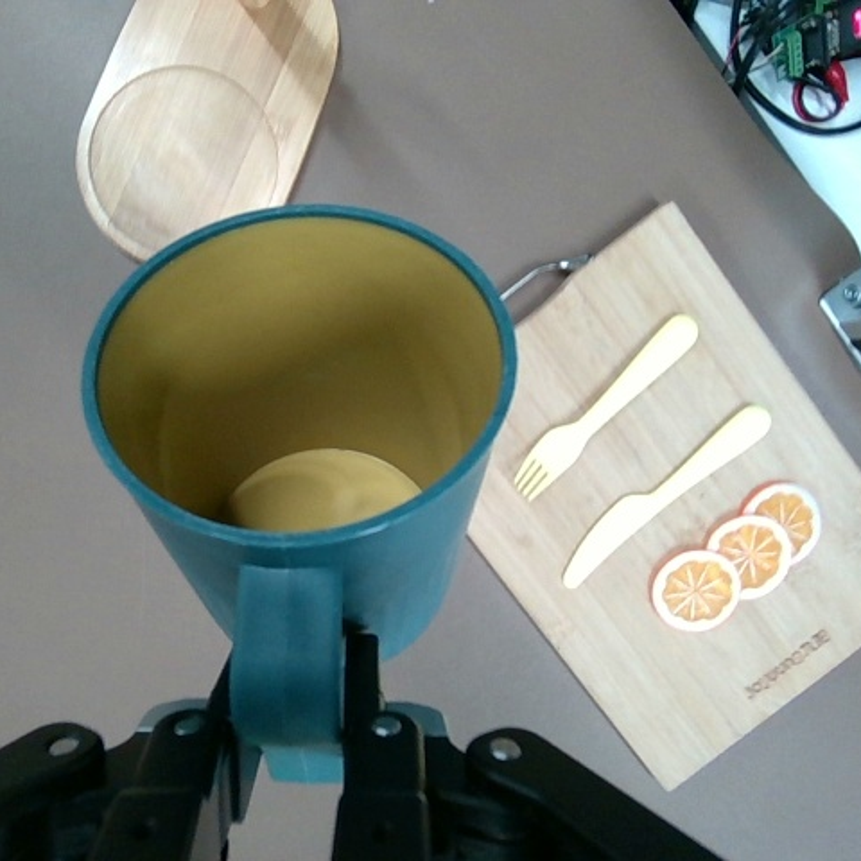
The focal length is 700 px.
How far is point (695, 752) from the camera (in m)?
0.490
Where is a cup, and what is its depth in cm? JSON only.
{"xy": [300, 368], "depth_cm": 18.1}
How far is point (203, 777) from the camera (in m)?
0.104
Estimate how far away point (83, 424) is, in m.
0.462
